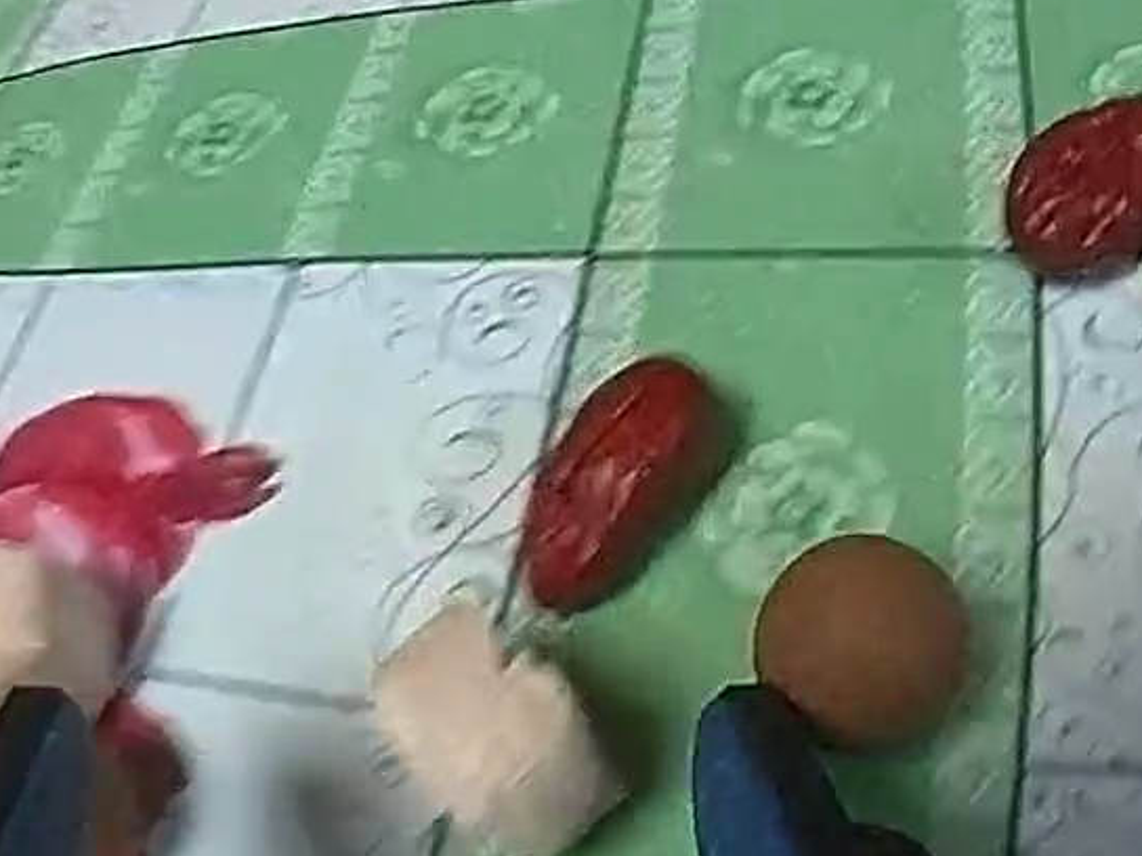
To place the brown round fruit at (859, 645) at the pale chunk, which direction across the image would it travel, left or right?
left

Quick one: the pale chunk wider than 30 mm? (yes/no)
no

